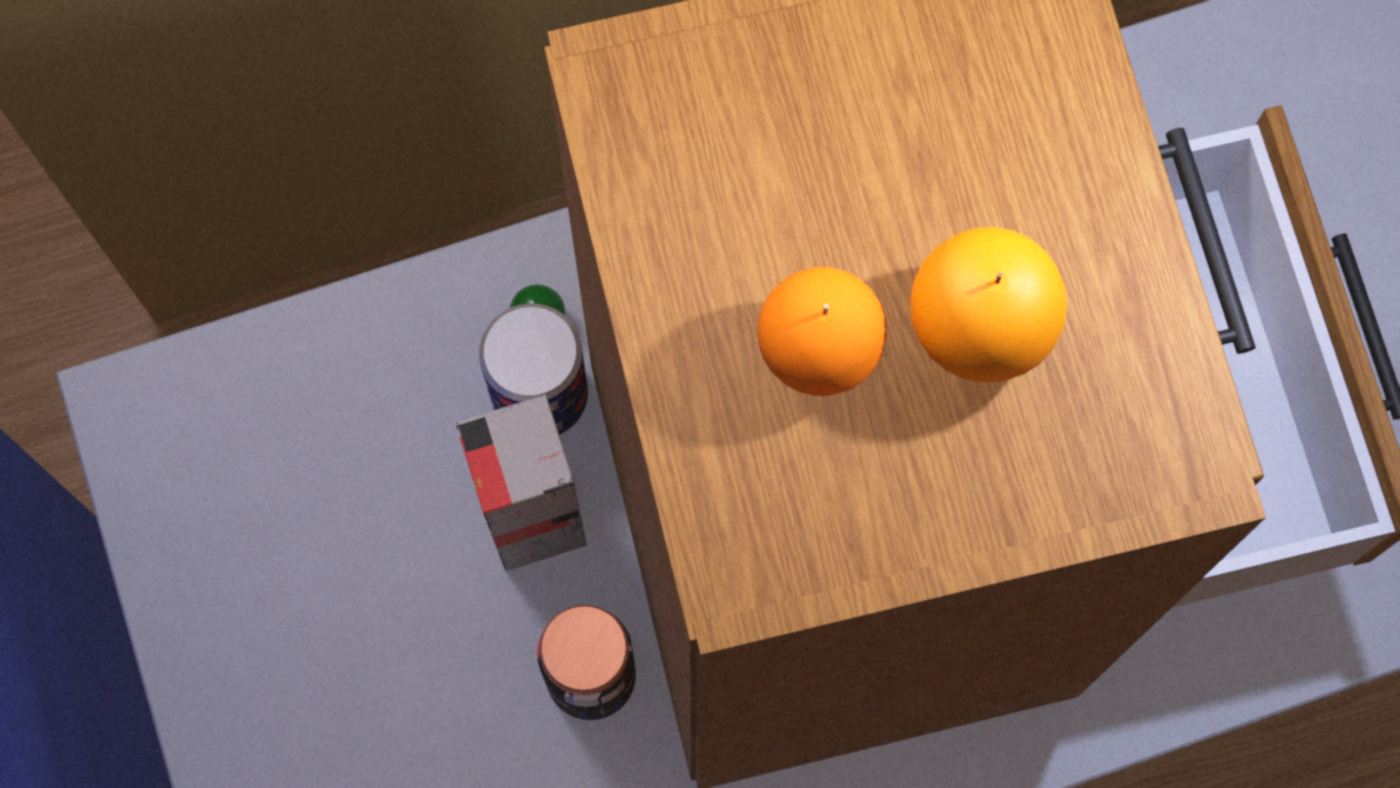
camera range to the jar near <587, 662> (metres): 1.56
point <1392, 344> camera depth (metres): 1.75
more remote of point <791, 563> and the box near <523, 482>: box near <523, 482>
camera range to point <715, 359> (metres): 1.15
